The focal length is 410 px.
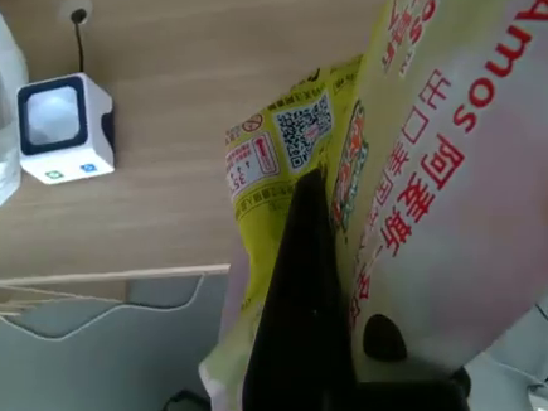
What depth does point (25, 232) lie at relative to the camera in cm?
51.9

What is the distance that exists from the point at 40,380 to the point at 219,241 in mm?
949

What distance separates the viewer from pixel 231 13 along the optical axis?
57.9 cm

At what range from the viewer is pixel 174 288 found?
1.131 m

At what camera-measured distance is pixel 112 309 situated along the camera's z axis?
3.739 ft

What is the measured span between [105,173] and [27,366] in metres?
0.898

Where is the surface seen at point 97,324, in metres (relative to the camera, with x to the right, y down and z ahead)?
(-0.484, 0.328, 1.136)

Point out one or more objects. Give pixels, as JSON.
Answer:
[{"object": "packet", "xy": [456, 173]}]

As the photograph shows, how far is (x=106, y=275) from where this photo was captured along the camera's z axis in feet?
1.621

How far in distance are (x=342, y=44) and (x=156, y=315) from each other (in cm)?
87.1

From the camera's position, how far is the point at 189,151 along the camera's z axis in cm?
52.8

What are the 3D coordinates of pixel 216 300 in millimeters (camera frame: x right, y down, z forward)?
(-157, 258, 1115)

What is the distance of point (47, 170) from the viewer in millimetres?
505

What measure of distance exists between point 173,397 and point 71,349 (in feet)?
1.029

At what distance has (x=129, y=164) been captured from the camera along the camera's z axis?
0.532 m

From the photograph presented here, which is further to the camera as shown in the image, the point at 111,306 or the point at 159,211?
the point at 111,306

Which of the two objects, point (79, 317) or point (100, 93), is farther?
point (79, 317)
